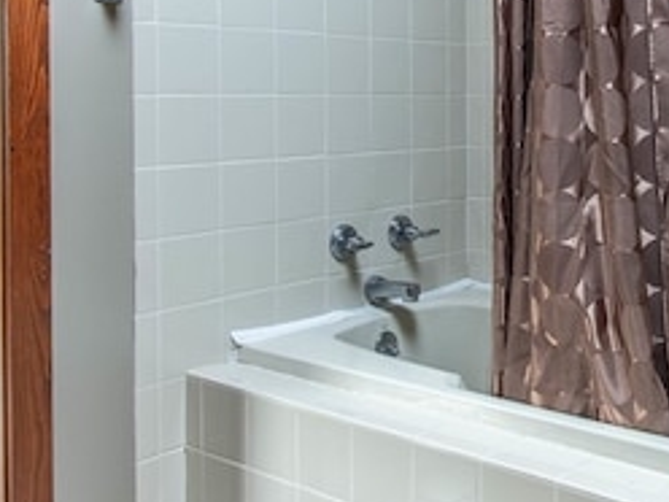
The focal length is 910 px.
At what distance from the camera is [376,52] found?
7.65 ft

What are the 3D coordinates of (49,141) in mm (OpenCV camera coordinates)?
(-503, -205, 1810)

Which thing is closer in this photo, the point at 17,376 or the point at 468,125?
the point at 17,376

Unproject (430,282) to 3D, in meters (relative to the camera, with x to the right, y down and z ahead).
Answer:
(0.27, 0.09, 2.55)

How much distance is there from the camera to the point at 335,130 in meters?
2.27

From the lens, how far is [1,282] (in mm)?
1797

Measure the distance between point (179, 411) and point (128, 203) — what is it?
45 cm

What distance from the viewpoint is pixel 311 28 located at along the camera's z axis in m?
2.19

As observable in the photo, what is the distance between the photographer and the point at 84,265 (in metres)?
1.88

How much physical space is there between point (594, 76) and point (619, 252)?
319mm

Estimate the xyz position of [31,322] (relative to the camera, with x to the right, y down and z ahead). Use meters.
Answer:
(-0.53, 0.12, 1.82)

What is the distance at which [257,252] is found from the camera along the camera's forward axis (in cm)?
215

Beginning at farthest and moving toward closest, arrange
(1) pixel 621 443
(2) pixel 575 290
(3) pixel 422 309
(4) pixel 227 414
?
1. (3) pixel 422 309
2. (4) pixel 227 414
3. (2) pixel 575 290
4. (1) pixel 621 443

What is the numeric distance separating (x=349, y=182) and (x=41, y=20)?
2.68ft

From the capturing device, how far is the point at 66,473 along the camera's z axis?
190 cm

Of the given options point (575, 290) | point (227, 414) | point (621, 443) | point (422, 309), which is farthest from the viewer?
point (422, 309)

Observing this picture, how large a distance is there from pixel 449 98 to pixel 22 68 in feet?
3.80

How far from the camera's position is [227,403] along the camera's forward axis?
76.3 inches

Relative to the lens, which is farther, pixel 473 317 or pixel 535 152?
pixel 473 317

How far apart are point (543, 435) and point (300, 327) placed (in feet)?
2.71

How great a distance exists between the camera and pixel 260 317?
2.16 meters

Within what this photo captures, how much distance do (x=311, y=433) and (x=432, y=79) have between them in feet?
3.70

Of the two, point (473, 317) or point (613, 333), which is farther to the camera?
point (473, 317)
